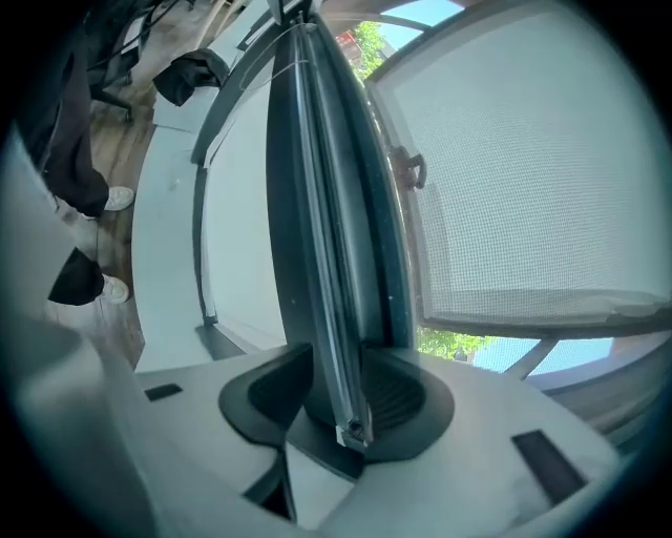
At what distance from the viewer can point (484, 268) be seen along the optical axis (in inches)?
10.33

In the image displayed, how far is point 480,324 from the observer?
254 millimetres

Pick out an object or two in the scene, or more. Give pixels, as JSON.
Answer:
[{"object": "bar", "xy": [326, 209]}]
